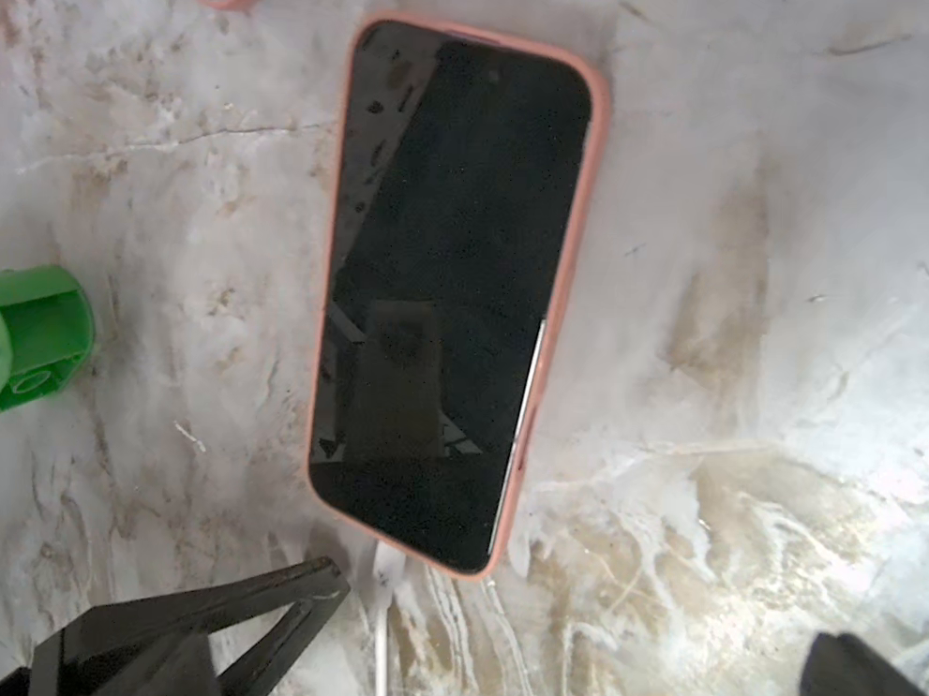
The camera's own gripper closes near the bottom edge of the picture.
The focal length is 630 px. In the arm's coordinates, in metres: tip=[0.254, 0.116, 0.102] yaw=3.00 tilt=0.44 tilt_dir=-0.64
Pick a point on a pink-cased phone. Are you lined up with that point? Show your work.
Pink-cased phone: at (536, 375)
Going straight down, the gripper lands at: (644, 420)
Gap right in the image ≈ -0.029 m
Gap up in the image ≈ 0.011 m
Image right, in the arm's axes = (cos(yaw), sin(yaw)) = (cos(3.00), sin(3.00)) = (-0.990, 0.141)
Image up, in the arm's axes = (-sin(yaw), cos(yaw)) = (-0.141, -0.990)
Move = gap right × image right + gap up × image up = -0.029 × (-0.990, 0.141) + 0.011 × (-0.141, -0.990) = (0.027, -0.015) m
New position = tip + move = (0.254, 0.116) + (0.027, -0.015) = (0.281, 0.101) m
Distance to move = √(0.027² + (-0.015)²) = 0.031 m
Lined up (within 0.02 m)? 0.031 ≥ 0.02, so no
